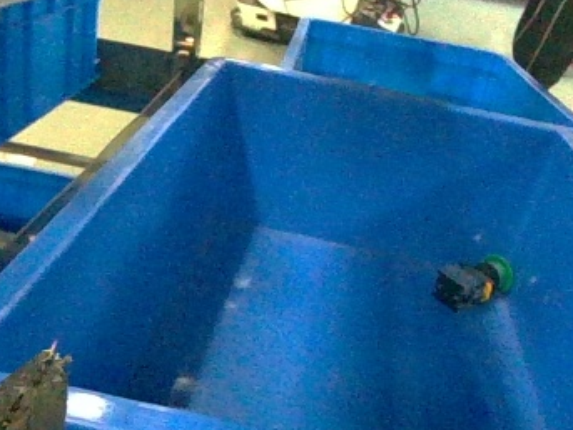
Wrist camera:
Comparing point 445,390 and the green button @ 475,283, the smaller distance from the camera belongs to point 445,390.
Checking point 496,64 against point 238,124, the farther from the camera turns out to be point 496,64.
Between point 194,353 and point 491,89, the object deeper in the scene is point 491,89.
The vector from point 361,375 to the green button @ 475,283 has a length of 16.1 cm.
